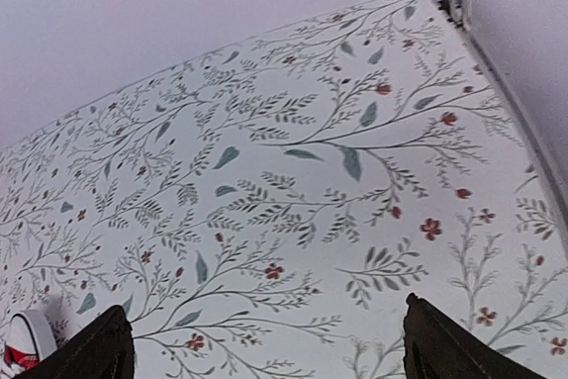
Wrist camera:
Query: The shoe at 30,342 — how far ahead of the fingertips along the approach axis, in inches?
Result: Close to 3.4 in.
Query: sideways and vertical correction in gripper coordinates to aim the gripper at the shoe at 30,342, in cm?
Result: Move the gripper 24.6 cm left and 20.2 cm down.
